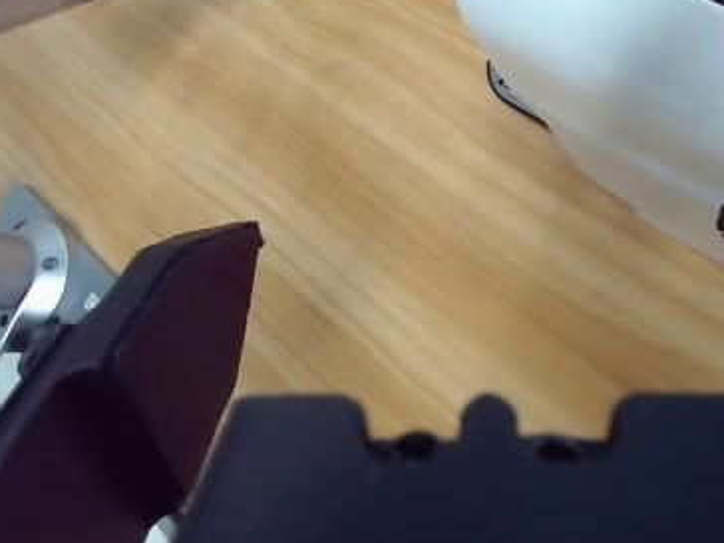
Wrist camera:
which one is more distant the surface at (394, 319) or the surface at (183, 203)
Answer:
surface at (183, 203)
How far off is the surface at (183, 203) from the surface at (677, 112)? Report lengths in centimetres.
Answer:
44.7
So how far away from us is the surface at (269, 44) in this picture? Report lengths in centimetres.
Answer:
51.9
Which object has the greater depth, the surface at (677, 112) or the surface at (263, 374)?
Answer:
surface at (263, 374)
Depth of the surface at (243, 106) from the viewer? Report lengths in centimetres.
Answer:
52.5
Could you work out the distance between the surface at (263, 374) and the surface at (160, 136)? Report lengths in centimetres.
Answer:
24.2
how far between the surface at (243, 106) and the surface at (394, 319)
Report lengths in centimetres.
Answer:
23.3
